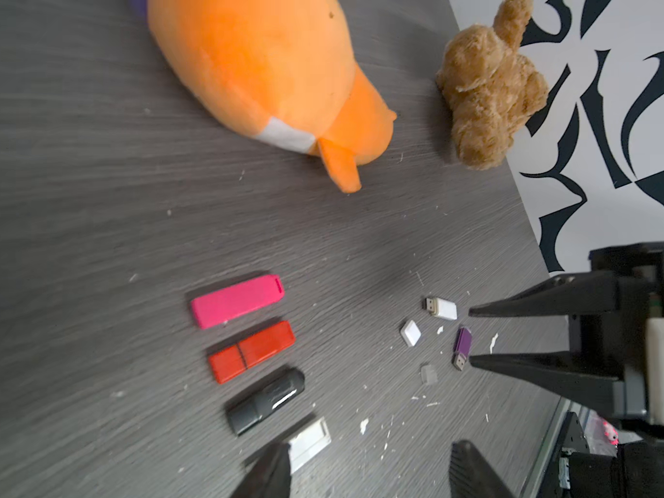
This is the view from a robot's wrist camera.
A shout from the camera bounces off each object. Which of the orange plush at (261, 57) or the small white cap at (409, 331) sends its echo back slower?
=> The small white cap
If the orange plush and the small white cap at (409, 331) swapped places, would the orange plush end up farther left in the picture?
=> No
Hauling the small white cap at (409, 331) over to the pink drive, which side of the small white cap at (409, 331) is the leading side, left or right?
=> Left
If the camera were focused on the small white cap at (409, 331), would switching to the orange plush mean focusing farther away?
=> No
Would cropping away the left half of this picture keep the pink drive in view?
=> No
